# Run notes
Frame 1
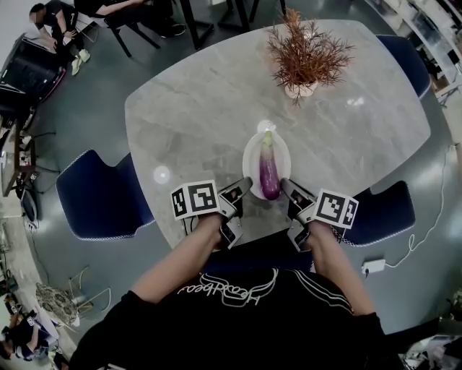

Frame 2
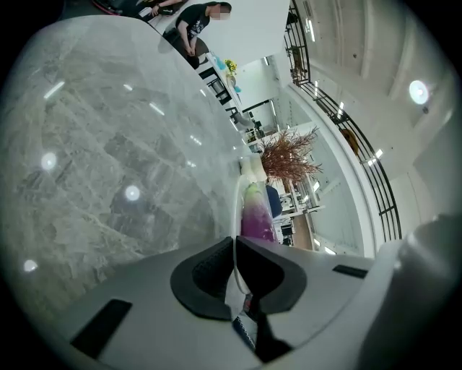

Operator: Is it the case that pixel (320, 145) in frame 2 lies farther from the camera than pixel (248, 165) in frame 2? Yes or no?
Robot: yes
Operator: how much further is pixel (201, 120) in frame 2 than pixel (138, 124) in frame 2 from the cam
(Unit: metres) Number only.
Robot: 0.14
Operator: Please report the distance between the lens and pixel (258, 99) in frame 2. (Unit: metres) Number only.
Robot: 4.58
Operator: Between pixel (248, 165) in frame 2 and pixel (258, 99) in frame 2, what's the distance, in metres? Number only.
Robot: 6.06
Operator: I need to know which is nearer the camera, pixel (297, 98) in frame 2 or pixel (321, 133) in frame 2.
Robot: pixel (321, 133) in frame 2
